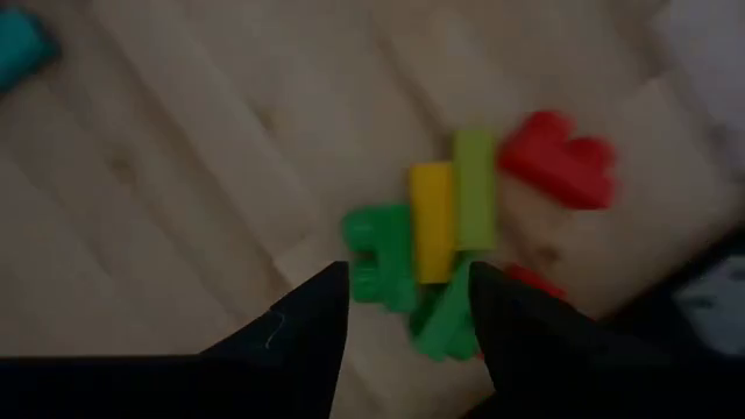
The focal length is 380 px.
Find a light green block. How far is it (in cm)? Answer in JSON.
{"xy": [475, 186], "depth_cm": 22.8}
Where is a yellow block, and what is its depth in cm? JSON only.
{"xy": [431, 220], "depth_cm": 22.8}
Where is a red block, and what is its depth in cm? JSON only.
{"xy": [559, 156], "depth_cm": 21.1}
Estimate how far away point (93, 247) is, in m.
0.240
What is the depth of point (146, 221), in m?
0.239
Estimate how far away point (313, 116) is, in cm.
23.5
